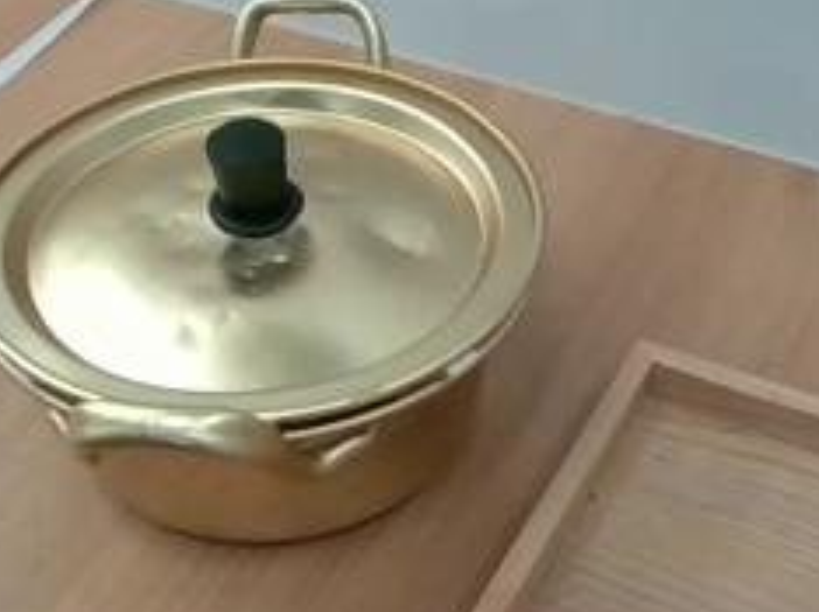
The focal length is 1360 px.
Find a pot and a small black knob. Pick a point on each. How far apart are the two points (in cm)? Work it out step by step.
Pot: at (250, 274), depth: about 38.1 cm
Small black knob: at (257, 204), depth: about 38.7 cm
Offset across the image: about 2.1 cm
Depth offset = 38.7 - 38.1 = 0.6 cm
Total distance = sqrt(offset across the image^2 + depth offset^2) = sqrt(2.1^2 + 0.6^2) = 2.2 cm
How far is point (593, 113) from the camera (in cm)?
56.6
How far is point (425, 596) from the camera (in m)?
0.394
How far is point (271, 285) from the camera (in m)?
0.379
